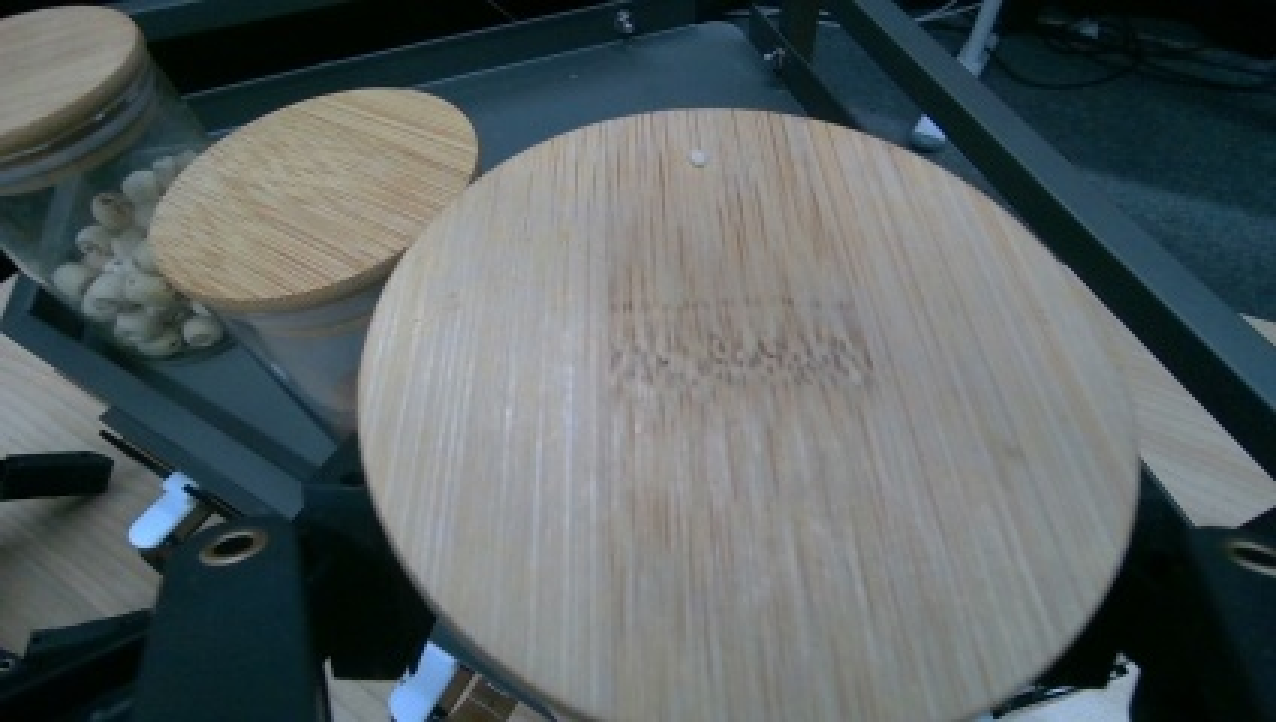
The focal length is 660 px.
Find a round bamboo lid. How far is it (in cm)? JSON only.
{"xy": [293, 212], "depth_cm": 12.8}
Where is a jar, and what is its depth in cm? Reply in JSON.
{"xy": [100, 127], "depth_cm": 16.6}
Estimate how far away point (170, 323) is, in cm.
21.0
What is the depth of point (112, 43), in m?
0.172
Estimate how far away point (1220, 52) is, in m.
1.512
